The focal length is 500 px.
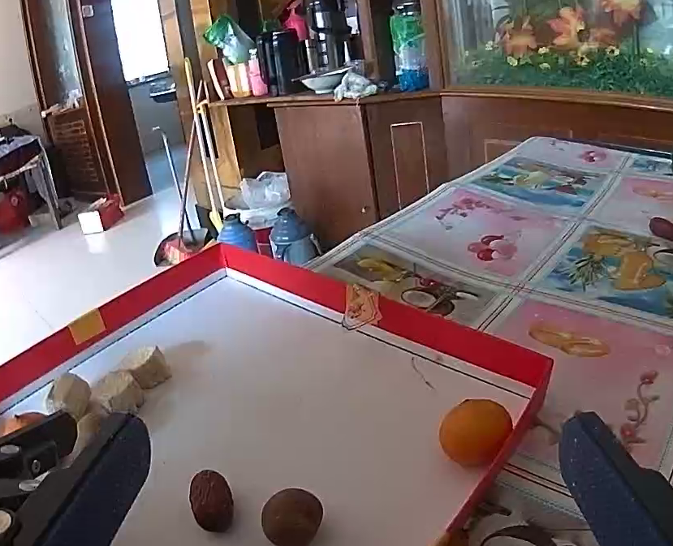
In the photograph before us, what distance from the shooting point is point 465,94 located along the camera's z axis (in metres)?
1.34

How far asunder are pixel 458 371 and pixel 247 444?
0.12m

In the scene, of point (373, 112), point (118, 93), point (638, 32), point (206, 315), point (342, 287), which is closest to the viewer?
point (342, 287)

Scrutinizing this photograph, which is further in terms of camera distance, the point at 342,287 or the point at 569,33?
the point at 569,33

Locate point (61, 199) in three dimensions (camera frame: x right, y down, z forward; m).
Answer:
(-2.249, -0.591, 3.620)

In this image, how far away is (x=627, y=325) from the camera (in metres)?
0.28

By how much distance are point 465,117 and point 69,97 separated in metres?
3.52

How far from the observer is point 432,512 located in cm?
18.6

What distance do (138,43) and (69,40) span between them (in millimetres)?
1332

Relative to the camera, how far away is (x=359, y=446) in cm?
22.4

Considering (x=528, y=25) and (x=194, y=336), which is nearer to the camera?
(x=194, y=336)

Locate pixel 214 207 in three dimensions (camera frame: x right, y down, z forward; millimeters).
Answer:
(-542, -291, 2171)

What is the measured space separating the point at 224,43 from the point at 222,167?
0.57 metres

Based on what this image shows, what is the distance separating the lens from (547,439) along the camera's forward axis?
0.21 metres

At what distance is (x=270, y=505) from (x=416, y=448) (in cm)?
7.5

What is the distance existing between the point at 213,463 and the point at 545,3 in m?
1.38

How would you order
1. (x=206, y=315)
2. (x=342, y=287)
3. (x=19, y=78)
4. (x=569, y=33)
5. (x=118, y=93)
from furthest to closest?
(x=19, y=78) → (x=118, y=93) → (x=569, y=33) → (x=206, y=315) → (x=342, y=287)

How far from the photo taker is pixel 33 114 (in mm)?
4007

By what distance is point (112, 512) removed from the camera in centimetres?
8.3

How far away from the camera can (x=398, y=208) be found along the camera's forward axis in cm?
159.9

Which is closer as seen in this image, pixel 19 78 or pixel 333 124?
pixel 333 124

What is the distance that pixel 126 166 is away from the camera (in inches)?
132.95

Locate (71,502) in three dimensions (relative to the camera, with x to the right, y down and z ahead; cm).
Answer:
(-4.6, 4.0, 7.2)
